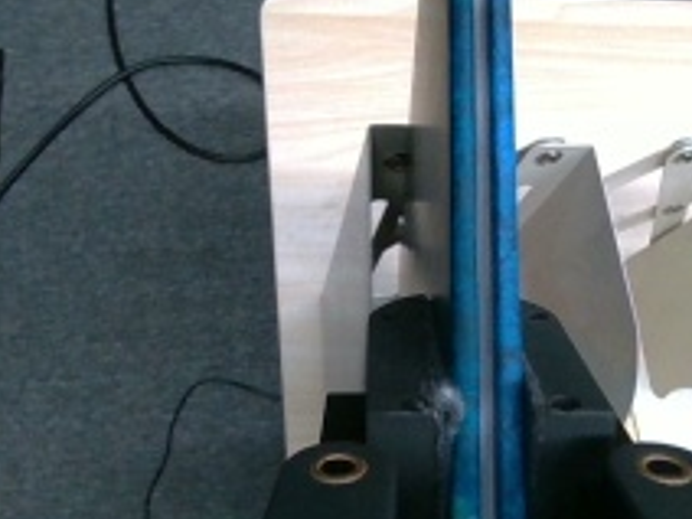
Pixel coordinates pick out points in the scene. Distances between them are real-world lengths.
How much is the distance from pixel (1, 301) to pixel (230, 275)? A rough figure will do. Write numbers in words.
thirty-one centimetres

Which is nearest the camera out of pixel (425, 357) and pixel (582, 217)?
pixel (425, 357)

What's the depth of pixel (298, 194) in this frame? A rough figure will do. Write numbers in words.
thirty-nine centimetres

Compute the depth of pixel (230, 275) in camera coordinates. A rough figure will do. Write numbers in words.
one hundred four centimetres

